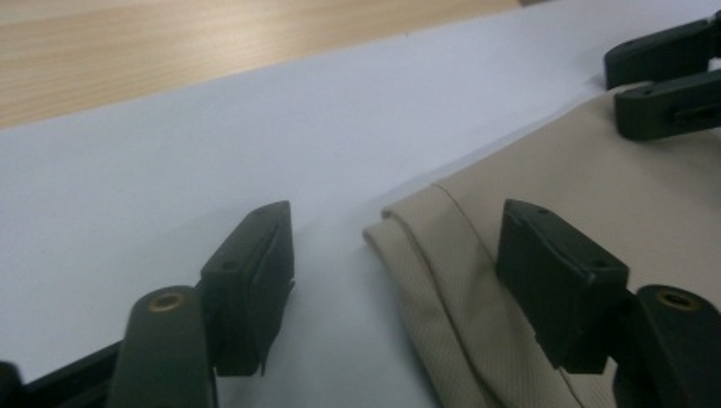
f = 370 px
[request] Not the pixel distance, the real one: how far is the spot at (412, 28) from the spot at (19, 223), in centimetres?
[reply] It's about 20.4cm.
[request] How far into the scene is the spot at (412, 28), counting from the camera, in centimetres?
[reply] The spot at (412, 28) sits about 21.9cm away.
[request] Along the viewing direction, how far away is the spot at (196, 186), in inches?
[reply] Somewhere near 4.5in.
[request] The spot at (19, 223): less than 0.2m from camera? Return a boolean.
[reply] true
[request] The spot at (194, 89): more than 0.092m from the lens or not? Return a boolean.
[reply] true
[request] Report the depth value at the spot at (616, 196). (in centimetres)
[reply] 14.0cm from the camera.
